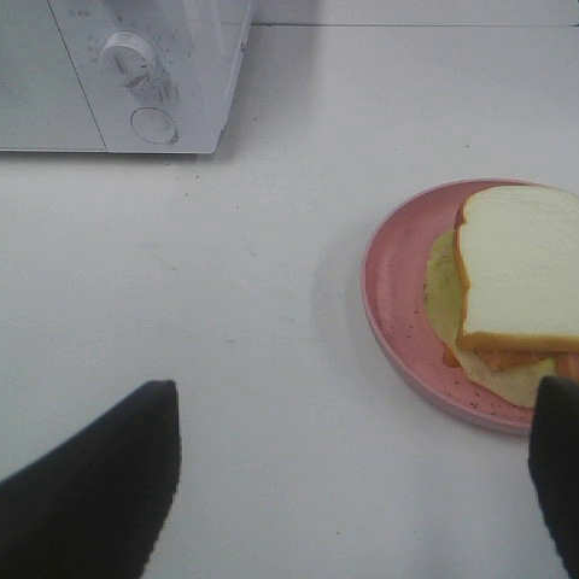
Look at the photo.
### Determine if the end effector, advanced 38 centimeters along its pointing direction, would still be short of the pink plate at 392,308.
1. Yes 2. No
2. No

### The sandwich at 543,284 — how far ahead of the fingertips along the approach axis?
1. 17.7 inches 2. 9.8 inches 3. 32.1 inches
2. 9.8 inches

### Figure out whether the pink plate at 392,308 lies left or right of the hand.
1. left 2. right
2. right

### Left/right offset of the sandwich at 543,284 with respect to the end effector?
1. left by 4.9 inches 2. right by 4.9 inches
2. right by 4.9 inches

